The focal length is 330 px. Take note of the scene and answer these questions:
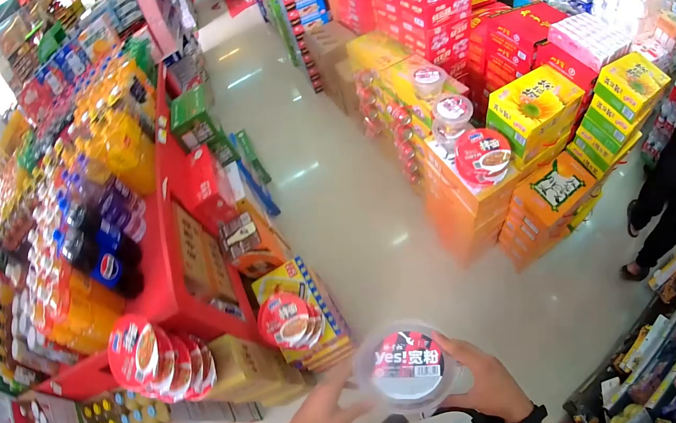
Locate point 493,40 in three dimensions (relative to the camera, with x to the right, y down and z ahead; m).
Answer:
(0.700, -0.782, 1.216)

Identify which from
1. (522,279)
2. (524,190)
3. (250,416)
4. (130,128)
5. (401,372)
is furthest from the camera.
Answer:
(522,279)

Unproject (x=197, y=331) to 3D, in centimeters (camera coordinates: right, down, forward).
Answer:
(-41.0, 34.8, 83.0)

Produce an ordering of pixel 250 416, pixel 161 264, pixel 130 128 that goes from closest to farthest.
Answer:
1. pixel 161 264
2. pixel 130 128
3. pixel 250 416

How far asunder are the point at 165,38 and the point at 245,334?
2.419m

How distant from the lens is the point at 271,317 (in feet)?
3.524

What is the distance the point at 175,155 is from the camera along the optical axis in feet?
4.189

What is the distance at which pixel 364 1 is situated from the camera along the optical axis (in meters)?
1.821

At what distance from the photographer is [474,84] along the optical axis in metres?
1.581

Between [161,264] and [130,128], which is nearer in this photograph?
[161,264]

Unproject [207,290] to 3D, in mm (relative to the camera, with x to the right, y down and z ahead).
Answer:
(-452, 277, 1037)

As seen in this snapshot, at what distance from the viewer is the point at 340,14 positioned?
214.2cm

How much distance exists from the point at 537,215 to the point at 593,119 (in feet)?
1.550

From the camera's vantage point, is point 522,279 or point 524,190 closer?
point 524,190

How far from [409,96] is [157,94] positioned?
4.080ft

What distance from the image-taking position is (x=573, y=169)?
1126 mm

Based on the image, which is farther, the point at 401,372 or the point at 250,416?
the point at 250,416

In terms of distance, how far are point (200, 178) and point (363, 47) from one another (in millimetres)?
1010

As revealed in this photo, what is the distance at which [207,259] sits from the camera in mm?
1155

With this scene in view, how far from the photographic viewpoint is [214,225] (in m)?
1.322

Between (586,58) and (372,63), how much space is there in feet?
3.225

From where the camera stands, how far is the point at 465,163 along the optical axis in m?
1.034

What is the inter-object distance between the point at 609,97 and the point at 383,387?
1209 millimetres
